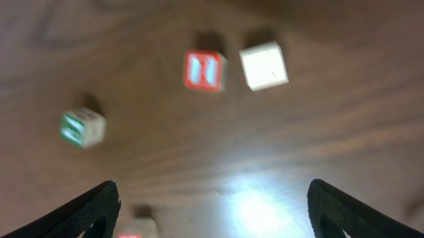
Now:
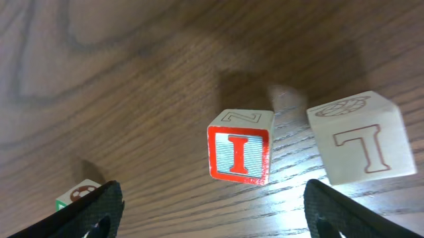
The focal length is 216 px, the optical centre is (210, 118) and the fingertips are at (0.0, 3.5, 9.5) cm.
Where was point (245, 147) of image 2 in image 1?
[208, 67]
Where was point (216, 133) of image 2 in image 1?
[192, 58]
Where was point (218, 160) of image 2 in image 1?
[192, 75]
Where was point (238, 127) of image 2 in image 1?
[205, 55]
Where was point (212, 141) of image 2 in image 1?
[189, 62]
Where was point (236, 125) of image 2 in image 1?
[204, 53]
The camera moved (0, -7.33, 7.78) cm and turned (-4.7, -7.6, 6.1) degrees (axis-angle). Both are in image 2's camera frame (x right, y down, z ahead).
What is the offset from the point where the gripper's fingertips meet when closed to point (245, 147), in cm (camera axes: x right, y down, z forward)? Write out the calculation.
Match in image 1: (208, 67)
Lens distortion: small
Without the rotation = (208, 67) rotated by (4.7, 7.6, -6.1) degrees = (230, 46)
Shift in y = 46 − 147 = -101 px
Pixels from centre = 46 − 118 = -72 px
Depth = (focal length × move down − pixels from centre × move ahead) ÷ shift = (216 × (-7.33) − (-72) × 7.78) ÷ (-101) = (-1583.28 − (-560.16)) ÷ (-101) = -1023.12 ÷ (-101) = 10.1 cm
Right of the camera = (x − centre x) × depth ÷ focal length = (245 − 210) × 10.1 ÷ 216 = 1.6 cm
Down from the camera = (y − centre y) × depth ÷ focal length = (147 − 118) × 10.1 ÷ 216 = 1.4 cm
Offset = (right, down, depth) − fingertips = (1.6, 1.4, 10.1) − (0.0, 3.5, 9.5) = (1.6, -2.1, 0.6) cm
Between the fingers? maybe
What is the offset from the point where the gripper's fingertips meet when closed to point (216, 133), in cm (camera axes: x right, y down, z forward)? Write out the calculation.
Match in image 1: (192, 58)
Lens distortion: small
Without the rotation = (192, 58) rotated by (4.7, 7.6, -6.1) degrees = (213, 40)
Shift in y = 40 − 133 = -93 px
Pixels from centre = 40 − 118 = -78 px
Depth = (focal length × move down − pixels from centre × move ahead) ÷ shift = (216 × (-7.33) − (-78) × 7.78) ÷ (-93) = (-1583.28 − (-606.84)) ÷ (-93) = -976.44 ÷ (-93) = 10.5 cm
Right of the camera = (x − centre x) × depth ÷ focal length = (216 − 210) × 10.5 ÷ 216 = 0.3 cm
Down from the camera = (y − centre y) × depth ÷ focal length = (133 − 118) × 10.5 ÷ 216 = 0.7 cm
Offset = (right, down, depth) − fingertips = (0.3, 0.7, 10.5) − (0.0, 3.5, 9.5) = (0.3, -2.8, 1.0) cm
Between the fingers? no
